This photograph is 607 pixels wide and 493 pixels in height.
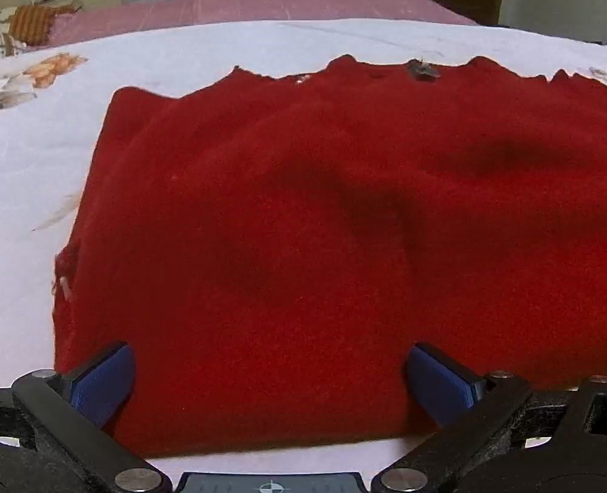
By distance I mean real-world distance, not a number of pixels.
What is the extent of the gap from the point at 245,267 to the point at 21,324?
100mm

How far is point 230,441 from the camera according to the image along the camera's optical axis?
0.427 ft

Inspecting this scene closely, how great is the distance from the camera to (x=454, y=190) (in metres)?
0.190

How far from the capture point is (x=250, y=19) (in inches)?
48.72

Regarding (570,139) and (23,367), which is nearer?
(23,367)

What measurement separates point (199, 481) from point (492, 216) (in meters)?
0.162

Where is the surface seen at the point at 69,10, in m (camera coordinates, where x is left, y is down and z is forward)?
(1.231, -1.265, 1.931)

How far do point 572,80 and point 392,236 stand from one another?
0.933 feet

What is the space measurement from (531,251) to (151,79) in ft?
1.046

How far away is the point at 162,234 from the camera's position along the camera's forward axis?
167 mm

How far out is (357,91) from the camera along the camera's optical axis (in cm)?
29.5

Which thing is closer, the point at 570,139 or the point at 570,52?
the point at 570,139

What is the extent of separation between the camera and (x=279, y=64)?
367 mm

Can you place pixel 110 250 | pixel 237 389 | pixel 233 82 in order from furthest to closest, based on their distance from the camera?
1. pixel 233 82
2. pixel 110 250
3. pixel 237 389

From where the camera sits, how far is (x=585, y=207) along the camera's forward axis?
0.624ft

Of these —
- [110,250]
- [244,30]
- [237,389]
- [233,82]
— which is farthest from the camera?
[244,30]

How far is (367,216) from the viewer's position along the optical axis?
181 millimetres

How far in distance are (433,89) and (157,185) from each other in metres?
0.215

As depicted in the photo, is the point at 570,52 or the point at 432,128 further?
the point at 570,52

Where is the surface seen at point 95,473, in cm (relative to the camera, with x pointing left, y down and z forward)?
(3.3, 3.7, 6.0)

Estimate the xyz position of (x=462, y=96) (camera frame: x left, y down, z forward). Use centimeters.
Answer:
(-11.3, -10.3, 29.0)

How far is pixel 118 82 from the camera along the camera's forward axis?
1.133 feet

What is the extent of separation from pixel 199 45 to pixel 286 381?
14.75 inches
